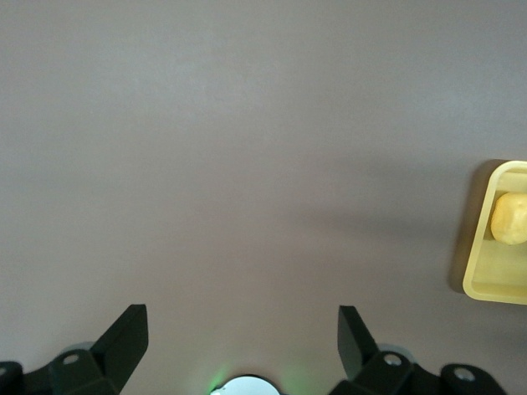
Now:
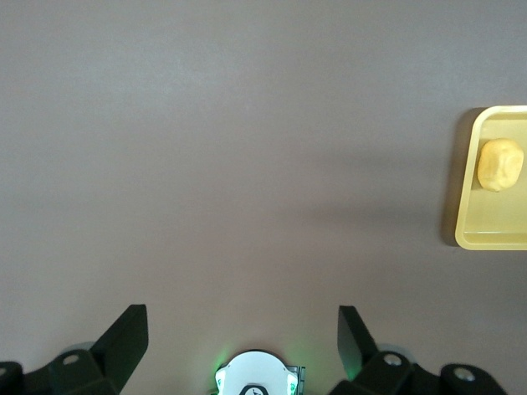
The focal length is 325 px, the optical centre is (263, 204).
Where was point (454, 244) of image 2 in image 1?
[461, 292]
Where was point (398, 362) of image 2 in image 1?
on the gripper
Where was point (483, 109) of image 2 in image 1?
[502, 161]
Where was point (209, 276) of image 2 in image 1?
[213, 298]
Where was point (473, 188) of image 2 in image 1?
[486, 238]
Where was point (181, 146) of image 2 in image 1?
[197, 169]
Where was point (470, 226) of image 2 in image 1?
[479, 275]
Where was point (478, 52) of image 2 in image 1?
[502, 105]
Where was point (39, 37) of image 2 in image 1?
[72, 53]
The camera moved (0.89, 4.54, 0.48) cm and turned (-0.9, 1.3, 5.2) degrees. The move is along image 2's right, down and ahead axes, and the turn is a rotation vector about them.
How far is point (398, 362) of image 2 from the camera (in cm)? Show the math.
Same point in image 1: it moves with the camera, so can't triangulate
Depth by eye ≈ 10.2 cm
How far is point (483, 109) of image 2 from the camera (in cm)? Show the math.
Same point in image 1: (502, 161)
Lens distortion: small
With the camera's turn undone = (502, 161) rotated by (0.9, -1.3, -5.2) degrees = (486, 136)
Shift in y = 136 − 109 = 27 px
Pixels from centre = 136 − 204 = -68 px
Depth = (focal length × move down − pixels from centre × move ahead) / shift = (325 × 4.54 − (-68) × 0.48) / 27 = (1475.5 − (-32.64)) / 27 = 1508.14 / 27 = 55.9 cm
